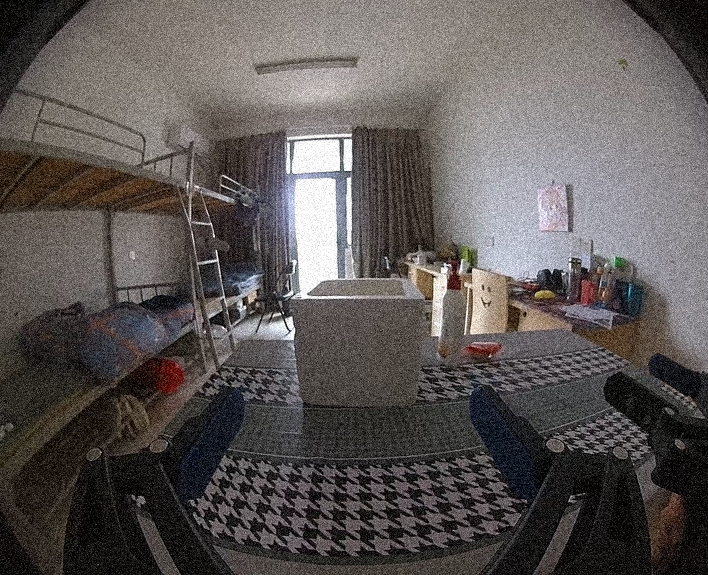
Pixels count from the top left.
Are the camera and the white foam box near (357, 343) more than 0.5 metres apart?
no
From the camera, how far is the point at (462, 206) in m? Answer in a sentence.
The depth at the point at (462, 206) is 2.77 metres.
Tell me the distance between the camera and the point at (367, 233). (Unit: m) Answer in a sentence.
The z-distance from the camera to the point at (367, 233) is 3.82 metres.
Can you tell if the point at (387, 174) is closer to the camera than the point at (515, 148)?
no
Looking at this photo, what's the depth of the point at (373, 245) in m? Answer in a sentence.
From the lens, the point at (373, 245) is about 3.87 metres away.
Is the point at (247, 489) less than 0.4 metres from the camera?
yes
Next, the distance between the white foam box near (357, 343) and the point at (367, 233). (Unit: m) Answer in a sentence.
The real-world distance between the white foam box near (357, 343) and the point at (367, 233) is approximately 3.65 metres.
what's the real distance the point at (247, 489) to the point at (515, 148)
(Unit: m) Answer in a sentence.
The distance from the point at (247, 489) to the point at (515, 148) is 2.40 metres.
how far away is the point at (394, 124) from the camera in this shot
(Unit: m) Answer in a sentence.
Relative to the camera, the point at (394, 124) sits at a depth of 3.48 metres.
